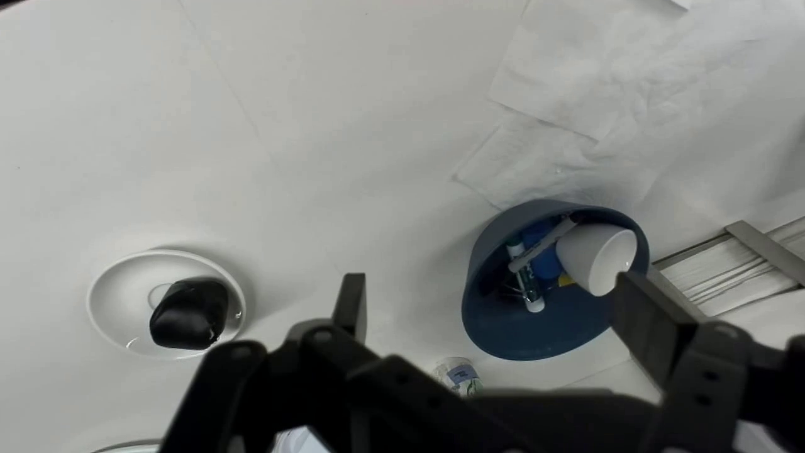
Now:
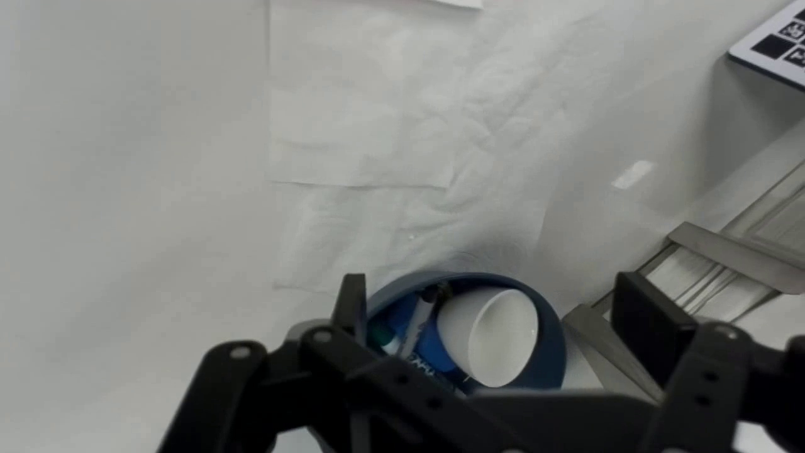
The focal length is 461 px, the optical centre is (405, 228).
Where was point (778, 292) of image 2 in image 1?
[801, 286]
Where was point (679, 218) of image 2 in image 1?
[737, 216]
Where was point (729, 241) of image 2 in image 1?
[772, 242]
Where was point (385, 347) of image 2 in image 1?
[511, 248]
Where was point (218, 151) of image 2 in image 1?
[464, 63]
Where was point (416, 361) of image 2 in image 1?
[527, 265]
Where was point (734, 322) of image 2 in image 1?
[762, 299]
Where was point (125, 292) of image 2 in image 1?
[354, 150]
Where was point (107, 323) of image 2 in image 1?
[332, 170]
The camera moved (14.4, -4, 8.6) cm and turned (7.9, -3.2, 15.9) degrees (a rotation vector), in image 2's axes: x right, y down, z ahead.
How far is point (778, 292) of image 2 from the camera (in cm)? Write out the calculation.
Same point in image 1: (801, 286)
Lens distortion: small
Without the rotation = (801, 286) rotated by (-7.9, 3.2, -15.9) degrees = (862, 233)
Parallax in x = 862 - 778 = 84 px
Pixels from centre = 862 - 405 = 457 px
Depth = (focal length * move right - pixels from centre * move ahead) / parallax = (461 * 14.4 - 457 * 8.6) / 84 = (6638.4 - 3930.2) / 84 = 2708.2 / 84 = 32.2 cm
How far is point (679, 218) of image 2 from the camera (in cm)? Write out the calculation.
Same point in image 1: (737, 216)
Lens distortion: small
Without the rotation = (737, 216) rotated by (-7.9, 3.2, -15.9) degrees = (767, 182)
Parallax in x = 767 - 679 = 88 px
Pixels from centre = 767 - 405 = 362 px
Depth = (focal length * move right - pixels from centre * move ahead) / parallax = (461 * 14.4 - 362 * 8.6) / 88 = (6638.4 - 3113.2) / 88 = 3525.2 / 88 = 40.1 cm
